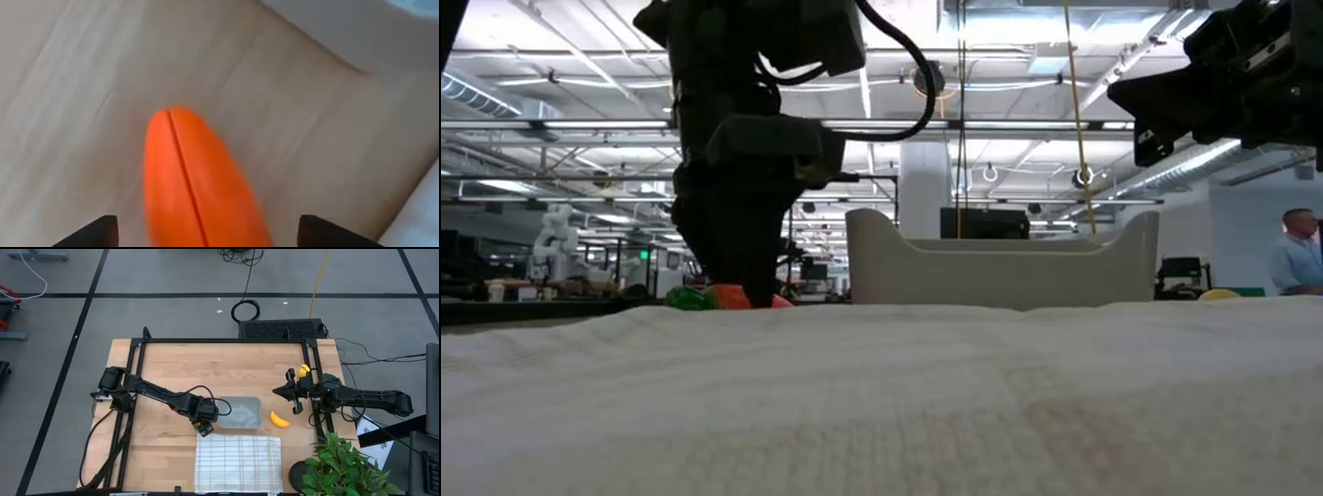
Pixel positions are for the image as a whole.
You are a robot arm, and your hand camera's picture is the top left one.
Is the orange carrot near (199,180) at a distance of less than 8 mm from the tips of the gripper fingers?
No
